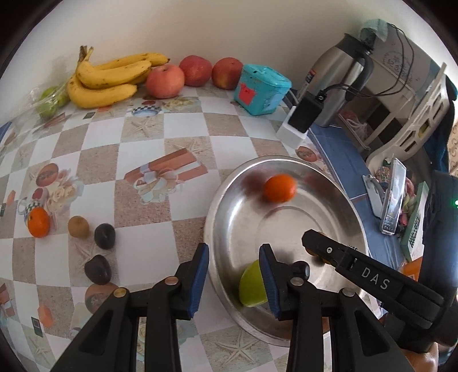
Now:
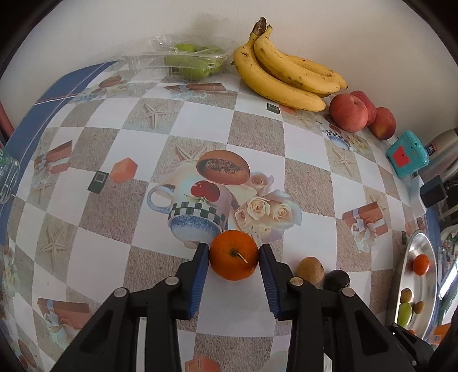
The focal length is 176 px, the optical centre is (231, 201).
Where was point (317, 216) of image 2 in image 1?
[96, 184]
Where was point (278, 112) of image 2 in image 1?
[92, 116]
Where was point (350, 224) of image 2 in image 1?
[134, 180]
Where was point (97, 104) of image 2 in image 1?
[1, 160]
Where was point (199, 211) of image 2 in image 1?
[33, 207]
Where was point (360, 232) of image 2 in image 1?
[148, 184]
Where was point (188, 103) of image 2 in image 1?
[39, 140]
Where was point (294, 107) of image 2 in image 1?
[109, 104]
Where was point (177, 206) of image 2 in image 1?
[27, 208]
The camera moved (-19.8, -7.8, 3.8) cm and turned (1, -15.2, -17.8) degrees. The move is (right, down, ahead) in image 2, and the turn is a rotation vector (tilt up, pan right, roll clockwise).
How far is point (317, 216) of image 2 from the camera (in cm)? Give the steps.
Match in image 1: (96, 184)
Lens distortion: too large to triangulate
Depth ≈ 17.3 cm
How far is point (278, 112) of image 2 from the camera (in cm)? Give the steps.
Match in image 1: (92, 116)
Lens distortion: too large to triangulate
Depth ≈ 22.9 cm
